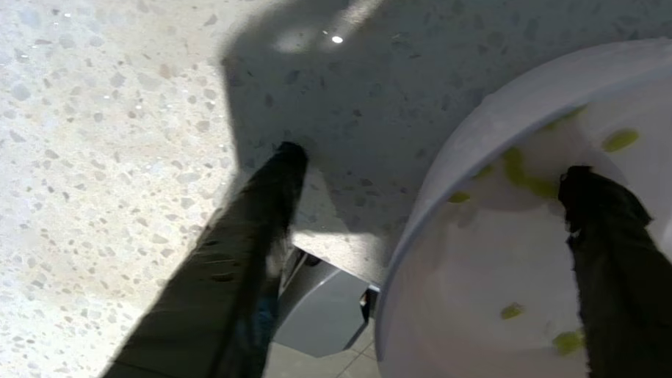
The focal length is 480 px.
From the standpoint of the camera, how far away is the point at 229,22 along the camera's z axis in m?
0.11

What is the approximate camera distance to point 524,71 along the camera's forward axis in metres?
0.11

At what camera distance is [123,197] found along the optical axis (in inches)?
5.66

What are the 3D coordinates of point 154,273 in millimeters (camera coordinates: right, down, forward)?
(-58, 27, 158)

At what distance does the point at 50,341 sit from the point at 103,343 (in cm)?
2.0

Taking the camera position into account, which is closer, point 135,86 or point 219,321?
point 219,321

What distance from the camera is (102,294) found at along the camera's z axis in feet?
0.55

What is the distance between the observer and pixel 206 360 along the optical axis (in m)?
0.07

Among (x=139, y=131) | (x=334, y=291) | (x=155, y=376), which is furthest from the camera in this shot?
(x=334, y=291)

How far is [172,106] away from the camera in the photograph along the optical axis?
0.415 feet

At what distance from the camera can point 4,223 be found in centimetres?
15.5

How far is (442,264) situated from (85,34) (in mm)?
107

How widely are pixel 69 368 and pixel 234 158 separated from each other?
12.2 cm

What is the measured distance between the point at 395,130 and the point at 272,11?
40 millimetres

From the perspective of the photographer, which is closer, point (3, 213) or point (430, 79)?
point (430, 79)

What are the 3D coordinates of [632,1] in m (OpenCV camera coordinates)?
(0.064, -0.041, 0.100)

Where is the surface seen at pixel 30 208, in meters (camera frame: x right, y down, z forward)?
(-0.091, 0.006, 0.150)

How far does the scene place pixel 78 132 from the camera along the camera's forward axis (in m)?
0.13

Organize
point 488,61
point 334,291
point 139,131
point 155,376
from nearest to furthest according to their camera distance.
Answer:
point 155,376
point 488,61
point 139,131
point 334,291

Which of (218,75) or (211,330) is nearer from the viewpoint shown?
(211,330)

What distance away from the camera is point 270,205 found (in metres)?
0.11

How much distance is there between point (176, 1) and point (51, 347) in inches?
5.60

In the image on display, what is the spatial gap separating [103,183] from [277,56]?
6.5 cm
